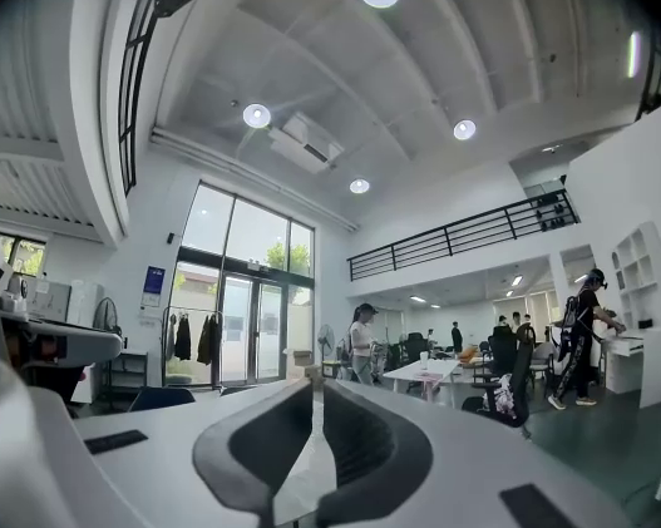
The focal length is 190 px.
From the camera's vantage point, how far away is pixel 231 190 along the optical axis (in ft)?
13.236

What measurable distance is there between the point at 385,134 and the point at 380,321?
5803 mm

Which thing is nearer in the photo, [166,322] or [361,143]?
[166,322]

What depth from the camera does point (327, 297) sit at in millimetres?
5103

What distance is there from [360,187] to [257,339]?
4456 millimetres

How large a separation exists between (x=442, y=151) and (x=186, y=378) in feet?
25.884

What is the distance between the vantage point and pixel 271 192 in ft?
15.088

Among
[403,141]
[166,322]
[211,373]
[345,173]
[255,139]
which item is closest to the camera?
[166,322]

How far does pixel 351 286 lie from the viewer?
5709 millimetres

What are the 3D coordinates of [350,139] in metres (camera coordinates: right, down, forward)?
(0.543, -3.234, 4.549)

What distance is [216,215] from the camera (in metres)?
3.734

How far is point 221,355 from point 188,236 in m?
2.436

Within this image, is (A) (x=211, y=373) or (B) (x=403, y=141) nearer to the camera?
(A) (x=211, y=373)

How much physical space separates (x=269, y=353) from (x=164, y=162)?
464.0 centimetres

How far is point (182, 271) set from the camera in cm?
295.7

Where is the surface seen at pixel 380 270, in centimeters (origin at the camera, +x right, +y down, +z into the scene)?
(142.6, 16.6, 530.7)

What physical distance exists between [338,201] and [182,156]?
4632mm

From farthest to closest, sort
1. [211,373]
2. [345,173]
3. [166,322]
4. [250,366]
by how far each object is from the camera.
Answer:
[345,173]
[250,366]
[211,373]
[166,322]

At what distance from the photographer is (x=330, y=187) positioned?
5.980 metres

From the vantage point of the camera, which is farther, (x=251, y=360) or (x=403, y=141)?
(x=403, y=141)

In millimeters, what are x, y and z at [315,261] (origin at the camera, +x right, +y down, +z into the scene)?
(-426, -74, 5357)

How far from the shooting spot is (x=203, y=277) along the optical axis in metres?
3.230

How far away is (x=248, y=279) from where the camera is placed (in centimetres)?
392.7
